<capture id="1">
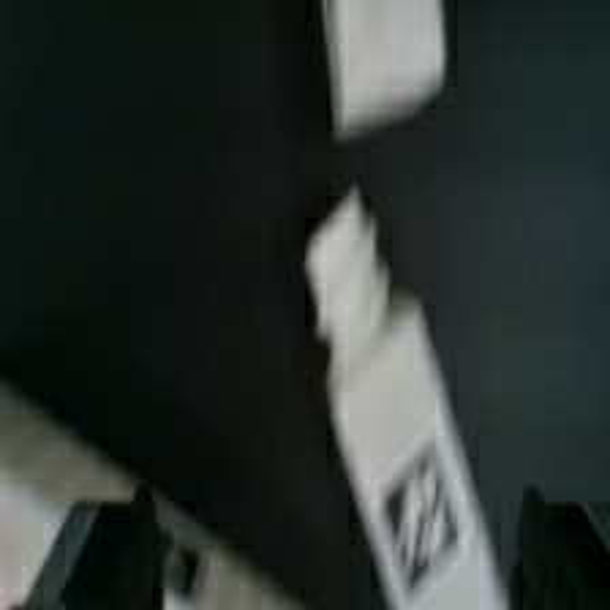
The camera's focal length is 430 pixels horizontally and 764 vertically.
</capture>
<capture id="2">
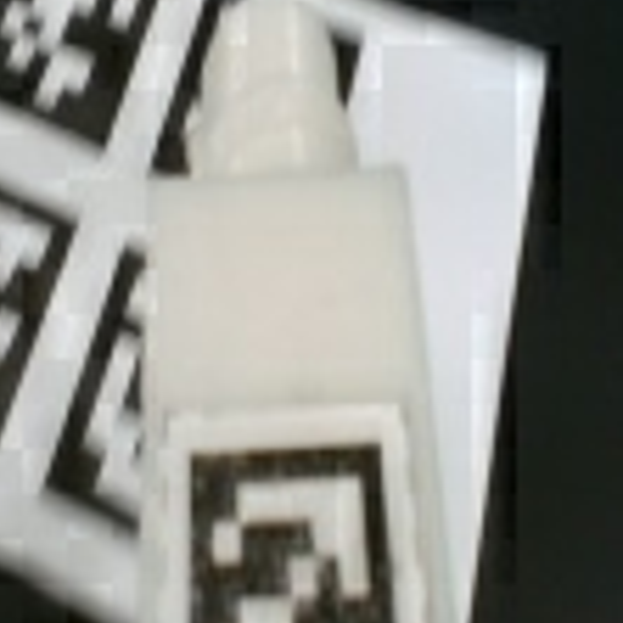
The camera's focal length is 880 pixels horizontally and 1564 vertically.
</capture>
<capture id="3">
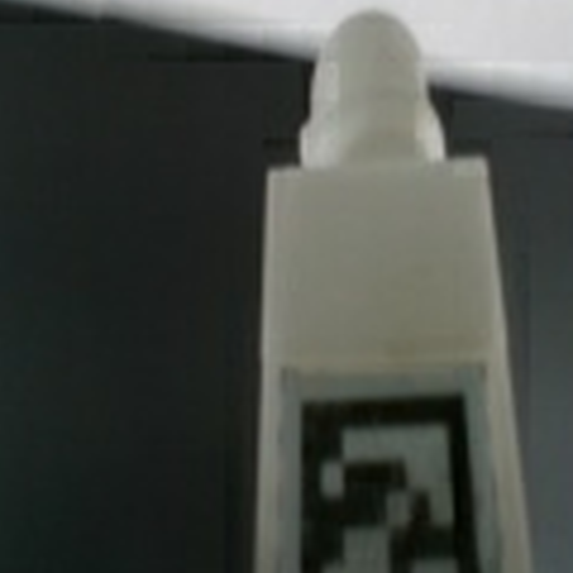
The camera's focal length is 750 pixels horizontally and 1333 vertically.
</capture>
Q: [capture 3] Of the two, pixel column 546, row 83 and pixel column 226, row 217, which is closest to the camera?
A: pixel column 546, row 83
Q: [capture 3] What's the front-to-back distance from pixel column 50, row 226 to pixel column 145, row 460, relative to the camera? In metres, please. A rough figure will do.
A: 0.07 m
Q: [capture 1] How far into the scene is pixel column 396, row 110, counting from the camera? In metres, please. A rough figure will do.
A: 0.16 m
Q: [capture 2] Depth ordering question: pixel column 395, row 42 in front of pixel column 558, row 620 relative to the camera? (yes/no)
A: no
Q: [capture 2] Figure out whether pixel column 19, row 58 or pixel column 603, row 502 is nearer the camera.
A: pixel column 603, row 502
